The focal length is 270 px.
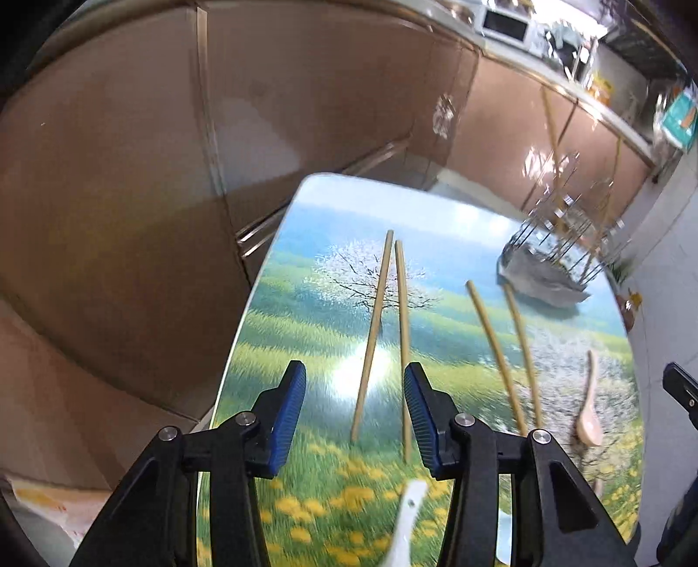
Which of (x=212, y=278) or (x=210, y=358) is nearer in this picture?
(x=212, y=278)

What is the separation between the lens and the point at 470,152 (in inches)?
41.70

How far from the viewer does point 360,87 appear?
0.335 metres

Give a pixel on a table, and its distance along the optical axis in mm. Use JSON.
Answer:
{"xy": [262, 349], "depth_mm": 223}

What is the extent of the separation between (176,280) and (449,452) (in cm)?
31.0

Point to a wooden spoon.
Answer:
(590, 415)

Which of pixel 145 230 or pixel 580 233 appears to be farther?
pixel 580 233

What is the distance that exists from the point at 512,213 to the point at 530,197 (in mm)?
143

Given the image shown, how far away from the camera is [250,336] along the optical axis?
22.9cm

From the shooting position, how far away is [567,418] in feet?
0.686

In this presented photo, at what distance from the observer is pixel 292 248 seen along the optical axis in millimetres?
290

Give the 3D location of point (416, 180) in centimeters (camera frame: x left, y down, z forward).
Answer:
(-23.4, -43.3, 91.9)

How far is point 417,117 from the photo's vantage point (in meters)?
0.588

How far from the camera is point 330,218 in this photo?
32.3cm

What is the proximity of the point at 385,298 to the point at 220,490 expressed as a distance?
0.773 ft

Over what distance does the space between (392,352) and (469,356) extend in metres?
0.079

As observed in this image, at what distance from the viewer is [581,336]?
0.273m

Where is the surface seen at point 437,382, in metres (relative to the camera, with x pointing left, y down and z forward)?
(-0.075, 0.077, 0.226)

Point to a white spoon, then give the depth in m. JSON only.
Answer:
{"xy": [405, 522], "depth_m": 0.154}

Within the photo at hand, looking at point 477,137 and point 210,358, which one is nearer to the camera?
point 210,358

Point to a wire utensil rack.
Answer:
[549, 261]
